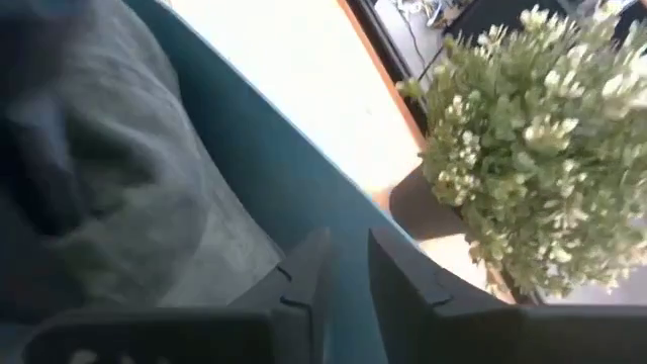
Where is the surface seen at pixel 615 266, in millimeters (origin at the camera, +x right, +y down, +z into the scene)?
(172, 49, 191)

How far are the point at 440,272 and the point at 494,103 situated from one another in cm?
17.4

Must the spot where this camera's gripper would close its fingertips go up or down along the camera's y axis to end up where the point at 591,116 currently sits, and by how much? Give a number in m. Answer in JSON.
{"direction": "up", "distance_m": 0.053}

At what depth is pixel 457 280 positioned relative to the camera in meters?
0.069

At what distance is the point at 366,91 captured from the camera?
39.4 cm

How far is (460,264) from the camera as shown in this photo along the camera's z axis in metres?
0.353

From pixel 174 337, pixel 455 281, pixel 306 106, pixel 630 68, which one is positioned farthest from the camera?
pixel 306 106

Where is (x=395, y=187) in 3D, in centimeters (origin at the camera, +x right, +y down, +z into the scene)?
(7.8, 0.4, 34.9)

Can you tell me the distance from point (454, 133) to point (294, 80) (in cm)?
19.2

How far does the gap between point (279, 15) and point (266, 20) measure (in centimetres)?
2.2

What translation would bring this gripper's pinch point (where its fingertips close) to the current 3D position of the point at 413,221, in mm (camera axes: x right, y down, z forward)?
(78, 19, 209)

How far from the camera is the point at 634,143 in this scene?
6.66 inches

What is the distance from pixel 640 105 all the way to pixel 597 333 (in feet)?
0.664

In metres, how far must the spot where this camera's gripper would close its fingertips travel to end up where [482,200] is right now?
0.125

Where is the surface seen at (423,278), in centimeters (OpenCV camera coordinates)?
(2.2, 2.1, 7.1)

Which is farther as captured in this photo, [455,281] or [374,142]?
[374,142]

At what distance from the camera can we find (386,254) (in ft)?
0.295

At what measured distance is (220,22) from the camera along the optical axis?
332 millimetres

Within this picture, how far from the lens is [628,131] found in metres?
0.169

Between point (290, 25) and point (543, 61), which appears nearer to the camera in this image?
point (543, 61)

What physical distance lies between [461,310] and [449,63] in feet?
0.707

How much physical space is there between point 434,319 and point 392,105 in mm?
369

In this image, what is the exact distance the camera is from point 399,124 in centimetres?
39.8

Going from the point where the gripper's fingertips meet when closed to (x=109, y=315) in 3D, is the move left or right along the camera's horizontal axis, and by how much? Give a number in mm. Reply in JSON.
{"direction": "left", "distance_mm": 33}

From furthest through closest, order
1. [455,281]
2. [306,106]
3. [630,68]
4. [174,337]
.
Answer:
1. [306,106]
2. [630,68]
3. [455,281]
4. [174,337]

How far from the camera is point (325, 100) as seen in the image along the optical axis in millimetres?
356

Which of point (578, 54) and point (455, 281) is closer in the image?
point (455, 281)
